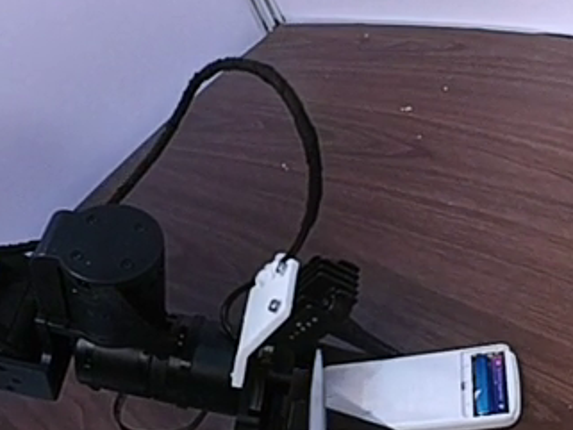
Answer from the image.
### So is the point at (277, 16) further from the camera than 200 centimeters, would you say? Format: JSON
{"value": false}

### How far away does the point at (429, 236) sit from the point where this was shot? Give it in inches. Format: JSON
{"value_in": 18.7}

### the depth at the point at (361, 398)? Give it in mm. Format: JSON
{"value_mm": 369}

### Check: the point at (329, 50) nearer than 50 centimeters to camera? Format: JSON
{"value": false}

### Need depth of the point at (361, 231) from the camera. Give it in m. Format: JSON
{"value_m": 0.511}

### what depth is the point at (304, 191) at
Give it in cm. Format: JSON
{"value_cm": 58.2}

